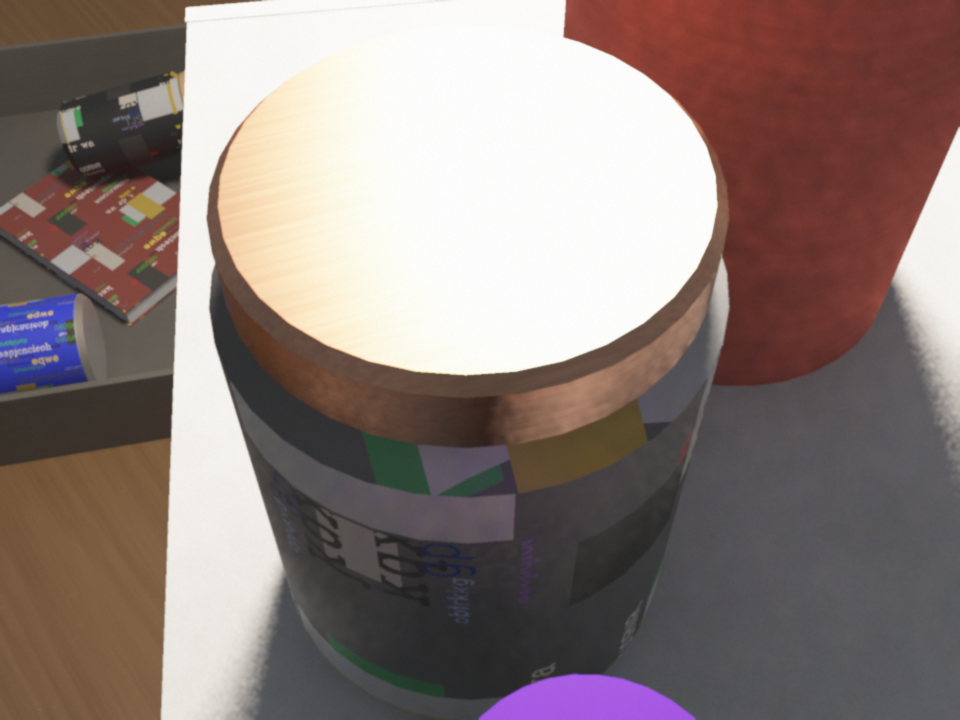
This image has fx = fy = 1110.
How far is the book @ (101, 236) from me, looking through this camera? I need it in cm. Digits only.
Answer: 92.7
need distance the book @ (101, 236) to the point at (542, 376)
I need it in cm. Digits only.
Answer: 86.3
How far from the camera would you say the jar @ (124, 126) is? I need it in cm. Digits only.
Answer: 91.5
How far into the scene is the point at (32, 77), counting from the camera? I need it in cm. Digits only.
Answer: 101.9
